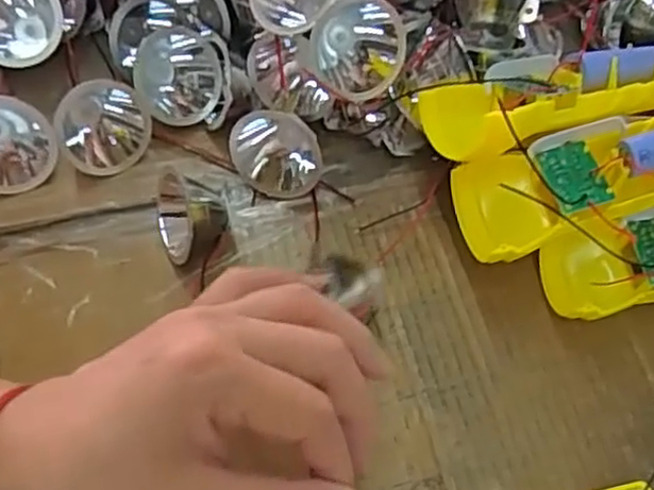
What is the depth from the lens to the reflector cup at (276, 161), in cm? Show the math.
Edge pixels: (229, 155), (322, 155)
Actual span across the line of sight: about 4.4 cm
Apparent span = 322 - 229 = 93 px
Focal length: about 710 px
Depth = focal length * actual span / apparent span = 710 * 4.4 / 93 = 33.6 cm
